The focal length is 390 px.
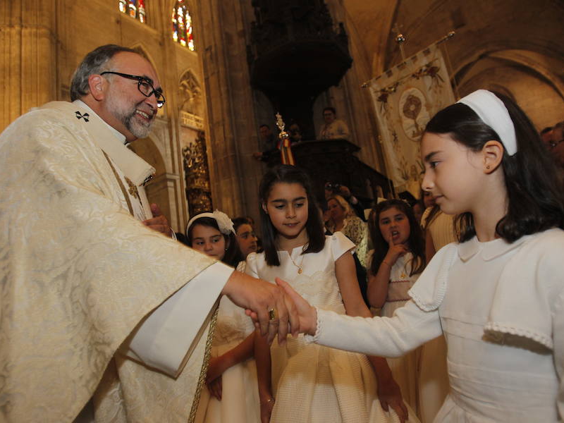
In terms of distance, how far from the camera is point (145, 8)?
19915 millimetres

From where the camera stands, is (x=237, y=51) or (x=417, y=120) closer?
(x=417, y=120)

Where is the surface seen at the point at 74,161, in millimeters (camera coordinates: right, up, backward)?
(-707, 172, -1358)

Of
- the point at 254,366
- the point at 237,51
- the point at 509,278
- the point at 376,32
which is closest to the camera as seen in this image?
the point at 509,278

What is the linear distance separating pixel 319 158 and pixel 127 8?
17427mm

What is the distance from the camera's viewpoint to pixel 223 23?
7.69 meters

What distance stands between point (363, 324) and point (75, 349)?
92 cm

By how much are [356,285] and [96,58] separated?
5.79 ft

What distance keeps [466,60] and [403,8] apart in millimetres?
3580

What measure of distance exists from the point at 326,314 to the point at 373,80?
629 cm

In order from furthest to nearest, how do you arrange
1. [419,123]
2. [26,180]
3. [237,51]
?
[237,51] > [419,123] > [26,180]

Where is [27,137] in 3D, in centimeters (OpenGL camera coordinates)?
(-87, 25, -137)

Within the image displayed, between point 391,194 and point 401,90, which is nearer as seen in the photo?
point 401,90

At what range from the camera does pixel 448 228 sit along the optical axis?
2.78 m

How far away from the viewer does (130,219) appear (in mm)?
1228

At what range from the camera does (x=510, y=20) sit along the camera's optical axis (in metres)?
15.2

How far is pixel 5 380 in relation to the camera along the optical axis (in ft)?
3.74

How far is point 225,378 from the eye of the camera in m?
2.12

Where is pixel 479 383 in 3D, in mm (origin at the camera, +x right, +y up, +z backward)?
(576, -500, -1126)

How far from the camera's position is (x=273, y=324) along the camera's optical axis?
128cm

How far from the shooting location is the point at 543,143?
122 cm

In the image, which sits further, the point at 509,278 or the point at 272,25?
the point at 272,25

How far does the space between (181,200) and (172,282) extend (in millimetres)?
17731
